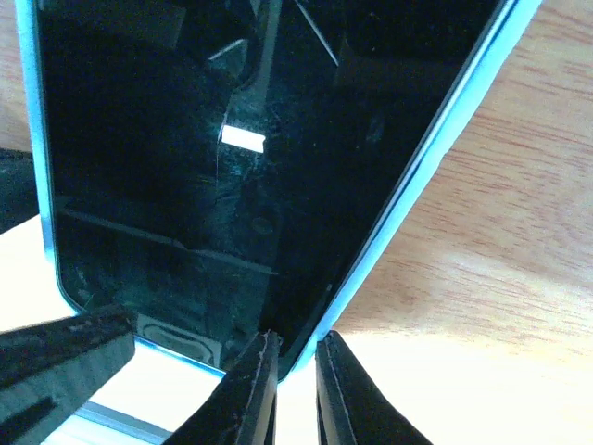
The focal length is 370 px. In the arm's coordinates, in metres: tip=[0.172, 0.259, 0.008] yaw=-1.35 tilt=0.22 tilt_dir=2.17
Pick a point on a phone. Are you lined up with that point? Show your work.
Phone: pixel (235, 152)
Going straight down, the gripper lands at: (296, 349)
Gap right in the picture ≈ -0.010 m
Gap up in the picture ≈ 0.055 m
Picture right, in the arm's axes = (cos(yaw), sin(yaw)) = (cos(-1.35), sin(-1.35)) = (0.219, -0.976)
Picture up, in the arm's axes = (-sin(yaw), cos(yaw)) = (0.976, 0.219)
Move = gap right * picture right + gap up * picture up = -0.010 * (0.219, -0.976) + 0.055 * (0.976, 0.219) = (0.051, 0.022) m
New position = tip + move = (0.172, 0.259) + (0.051, 0.022) = (0.223, 0.281) m
Distance to move = sqrt(0.051^2 + 0.022^2) = 0.056 m
Lined up (within 0.02 m)? 0.056 >= 0.02, so no
